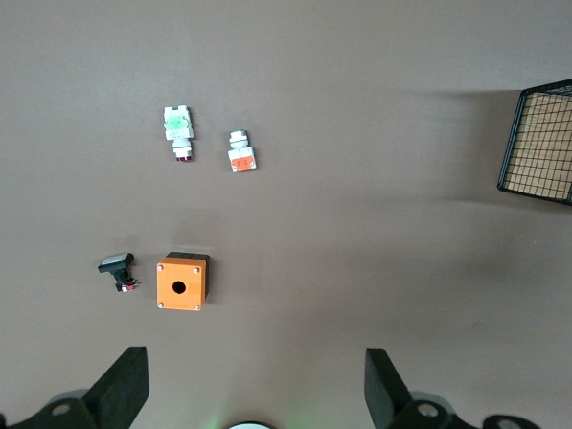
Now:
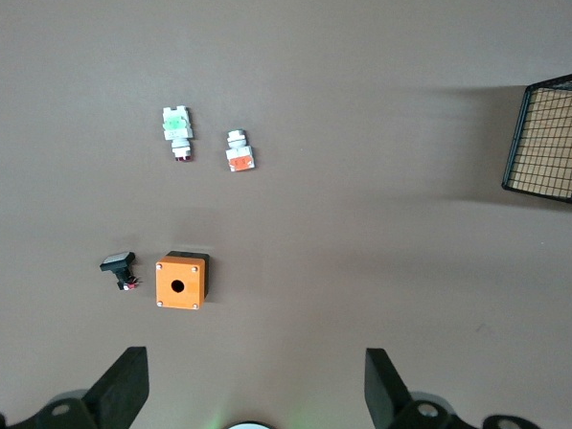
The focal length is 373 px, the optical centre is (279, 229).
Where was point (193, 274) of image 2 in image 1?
[194, 275]
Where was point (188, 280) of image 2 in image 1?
[189, 281]
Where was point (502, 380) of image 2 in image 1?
[496, 376]
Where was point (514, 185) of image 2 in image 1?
[509, 186]
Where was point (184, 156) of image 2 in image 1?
[185, 156]
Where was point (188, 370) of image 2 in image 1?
[187, 371]
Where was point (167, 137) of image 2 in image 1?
[168, 137]
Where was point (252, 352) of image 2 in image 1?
[252, 353]
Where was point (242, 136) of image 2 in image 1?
[244, 136]
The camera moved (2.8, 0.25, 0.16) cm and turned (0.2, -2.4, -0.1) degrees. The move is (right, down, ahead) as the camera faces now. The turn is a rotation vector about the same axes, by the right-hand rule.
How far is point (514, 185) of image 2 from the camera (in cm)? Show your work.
In image 1: (509, 186)
Lens distortion: small
With the camera's turn undone = (509, 186) rotated by (-0.2, 2.4, 0.1) degrees = (531, 187)
Shift in x = 531 − 514 = 17 px
Pixels from centre = 531 − 279 = 252 px
Depth = (focal length × move right − pixels from centre × move ahead) ÷ shift = (373 × 2.8 − 252 × 0.16) ÷ 17 = (1044.4 − 40.32) ÷ 17 = 1004.08 ÷ 17 = 59.1 cm
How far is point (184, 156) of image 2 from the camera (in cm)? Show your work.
In image 1: (185, 156)
Lens distortion: small
With the camera's turn undone = (185, 156) rotated by (-0.2, 2.4, 0.1) degrees = (202, 158)
Shift in x = 202 − 184 = 18 px
Pixels from centre = 202 − 279 = -77 px
Depth = (focal length × move right − pixels from centre × move ahead) ÷ shift = (373 × 2.8 − (-77) × 0.16) ÷ 18 = (1044.4 − (-12.32)) ÷ 18 = 1056.72 ÷ 18 = 58.7 cm
